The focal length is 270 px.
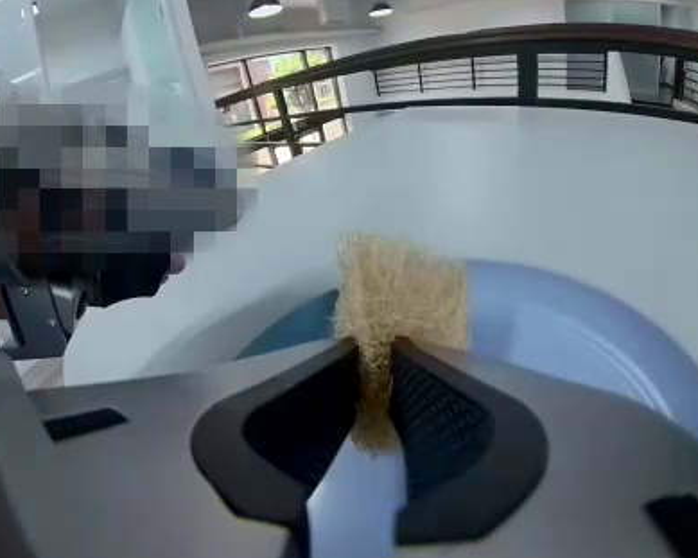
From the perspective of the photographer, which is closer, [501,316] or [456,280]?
[456,280]

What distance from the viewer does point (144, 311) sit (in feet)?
0.876

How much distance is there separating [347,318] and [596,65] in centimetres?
701.8

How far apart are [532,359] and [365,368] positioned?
0.111m

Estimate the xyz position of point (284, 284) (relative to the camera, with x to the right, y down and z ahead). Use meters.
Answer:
(-0.060, 0.006, 0.256)

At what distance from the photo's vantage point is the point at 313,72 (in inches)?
42.18

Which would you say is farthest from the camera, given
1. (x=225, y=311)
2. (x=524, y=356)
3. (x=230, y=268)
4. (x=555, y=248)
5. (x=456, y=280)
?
(x=230, y=268)

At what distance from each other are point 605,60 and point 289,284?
6.939 m

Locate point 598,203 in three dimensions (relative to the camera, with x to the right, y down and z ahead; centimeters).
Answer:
(27.2, -6.6, 21.7)

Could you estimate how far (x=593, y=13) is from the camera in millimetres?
2273

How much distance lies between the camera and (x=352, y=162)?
46.6 centimetres

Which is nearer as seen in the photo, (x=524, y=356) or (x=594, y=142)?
(x=524, y=356)

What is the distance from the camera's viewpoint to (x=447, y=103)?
2.485 ft

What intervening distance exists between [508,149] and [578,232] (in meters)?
0.244

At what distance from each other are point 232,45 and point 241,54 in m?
0.281

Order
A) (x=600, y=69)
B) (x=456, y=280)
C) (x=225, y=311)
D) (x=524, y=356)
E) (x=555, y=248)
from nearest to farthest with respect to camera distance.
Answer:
(x=456, y=280) < (x=524, y=356) < (x=555, y=248) < (x=225, y=311) < (x=600, y=69)

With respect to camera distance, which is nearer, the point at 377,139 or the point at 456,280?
the point at 456,280

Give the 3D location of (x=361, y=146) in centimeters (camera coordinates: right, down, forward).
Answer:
(2.4, -28.7, 54.1)

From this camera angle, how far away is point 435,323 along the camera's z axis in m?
0.120

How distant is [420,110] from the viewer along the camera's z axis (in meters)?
0.723

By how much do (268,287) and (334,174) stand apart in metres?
0.261

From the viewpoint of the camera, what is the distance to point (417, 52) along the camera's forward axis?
2.333ft

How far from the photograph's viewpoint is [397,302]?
0.380 feet
